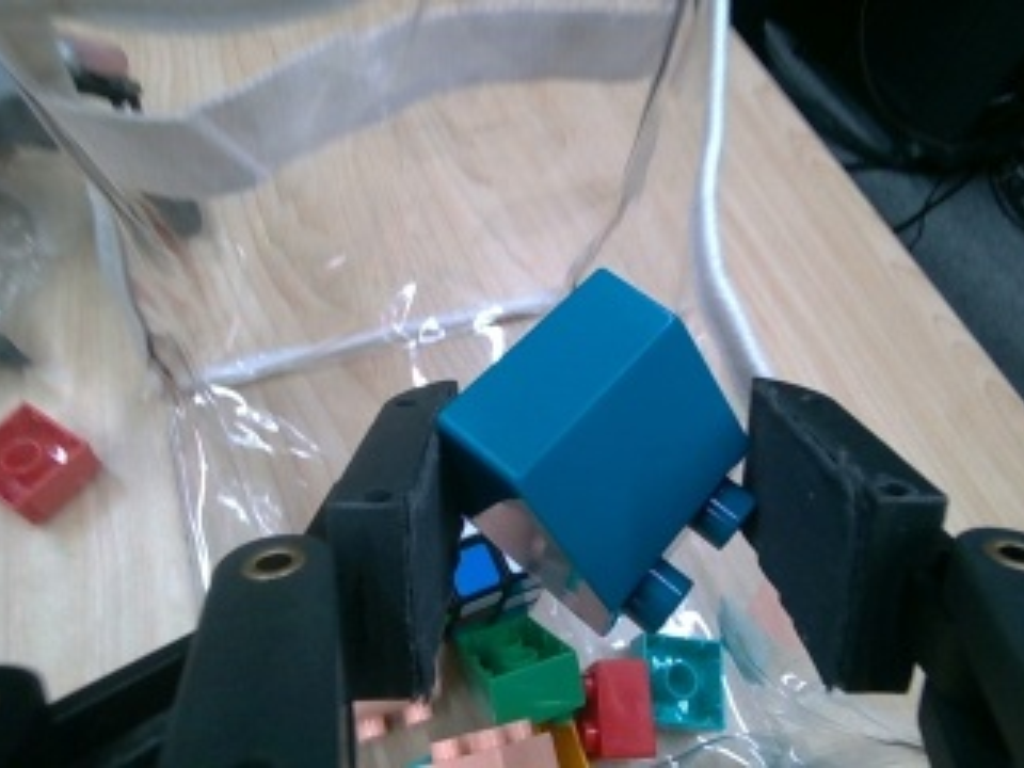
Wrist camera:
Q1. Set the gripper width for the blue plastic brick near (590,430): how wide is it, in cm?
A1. That'd be about 3.5 cm.

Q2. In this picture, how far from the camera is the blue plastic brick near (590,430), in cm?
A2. 8.2 cm, roughly.

